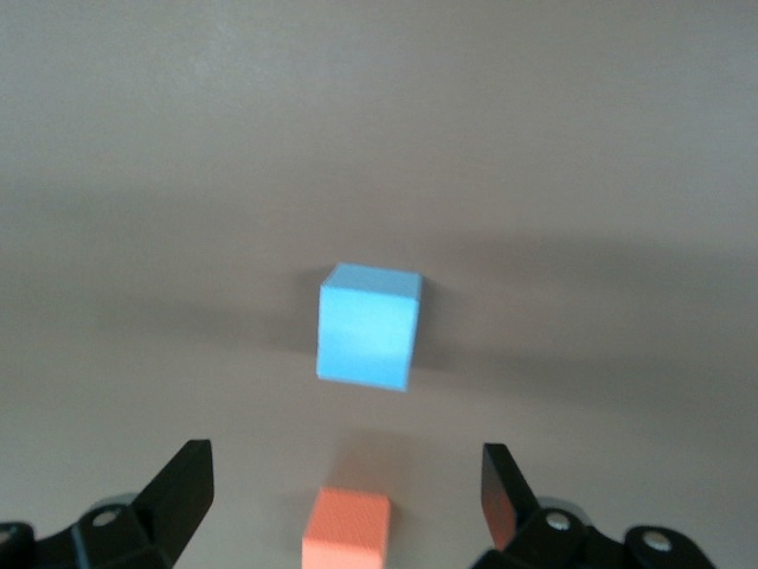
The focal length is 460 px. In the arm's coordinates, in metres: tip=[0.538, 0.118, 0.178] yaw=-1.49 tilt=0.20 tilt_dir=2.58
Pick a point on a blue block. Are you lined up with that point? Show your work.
Blue block: pixel (370, 302)
Spot straight below the gripper: (386, 327)
Error right in the picture ~ -0.011 m
Error up in the picture ~ 0.016 m
Picture right, in the arm's axes = (cos(yaw), sin(yaw)) = (cos(-1.49), sin(-1.49)) = (0.081, -0.997)
Picture up, in the arm's axes = (-sin(yaw), cos(yaw)) = (0.997, 0.081)
Move = error right * picture right + error up * picture up = -0.011 * (0.081, -0.997) + 0.016 * (0.997, 0.081) = (0.015, 0.012) m
Goal = tip + move = (0.538, 0.118) + (0.015, 0.012) = (0.553, 0.130) m
Distance to move = sqrt(0.015**2 + 0.012**2) = 0.019 m
Lined up (within 0.02 m)? 0.019 < 0.02, so yes
